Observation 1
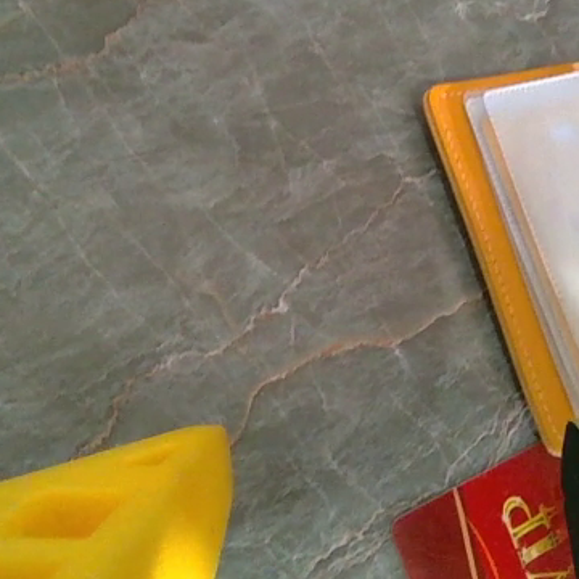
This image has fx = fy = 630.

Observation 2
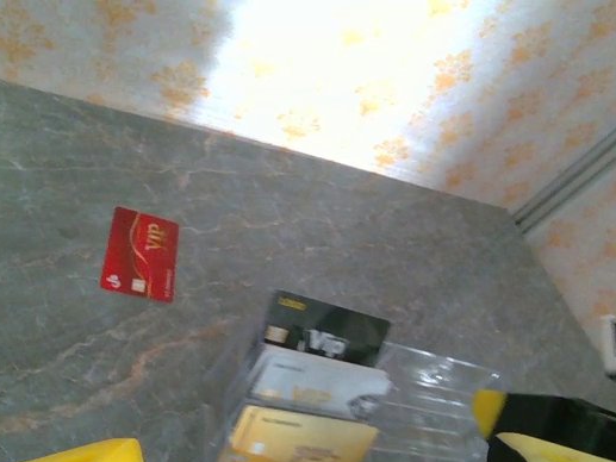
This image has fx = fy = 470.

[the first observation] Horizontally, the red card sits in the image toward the right.
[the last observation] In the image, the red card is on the left.
